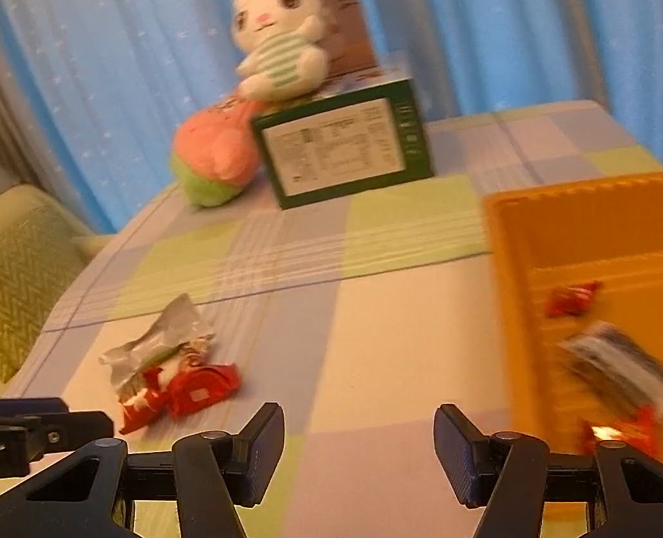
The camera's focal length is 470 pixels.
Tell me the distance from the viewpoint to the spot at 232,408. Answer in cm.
36.0 centimeters
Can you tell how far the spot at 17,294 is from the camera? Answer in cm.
113.5 centimeters
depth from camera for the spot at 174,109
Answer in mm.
1085 millimeters
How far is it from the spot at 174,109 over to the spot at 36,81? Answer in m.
0.575 meters
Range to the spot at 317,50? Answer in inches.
20.7 inches
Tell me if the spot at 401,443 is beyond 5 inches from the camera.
yes
